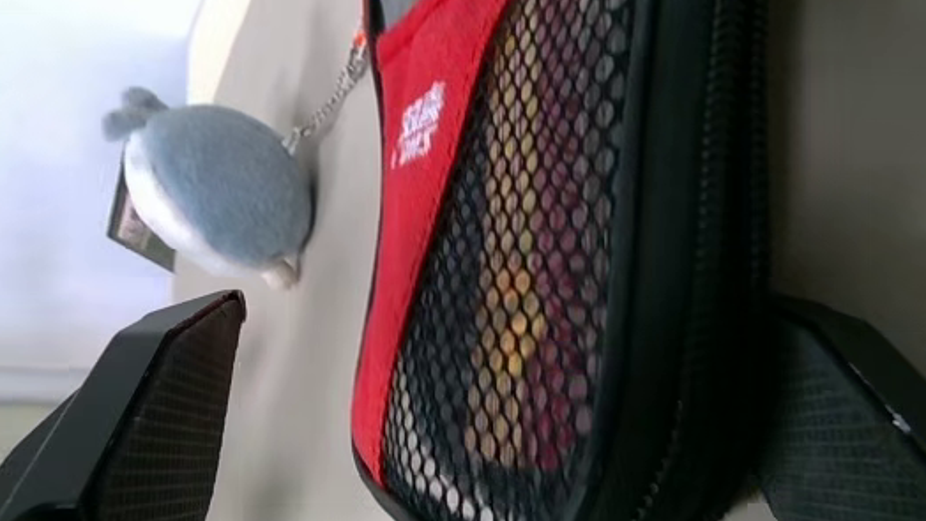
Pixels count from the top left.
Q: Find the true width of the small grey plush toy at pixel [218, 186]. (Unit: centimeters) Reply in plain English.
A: The physical width of the small grey plush toy at pixel [218, 186] comes out to 7.6cm.
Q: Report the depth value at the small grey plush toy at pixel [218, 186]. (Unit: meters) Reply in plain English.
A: The range from the camera to the small grey plush toy at pixel [218, 186] is 0.273m.
